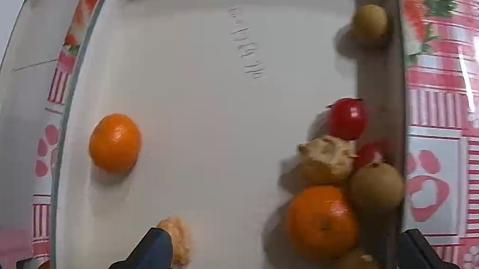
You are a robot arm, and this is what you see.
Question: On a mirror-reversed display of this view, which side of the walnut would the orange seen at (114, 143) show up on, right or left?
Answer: right

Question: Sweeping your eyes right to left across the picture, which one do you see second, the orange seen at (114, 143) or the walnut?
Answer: the orange

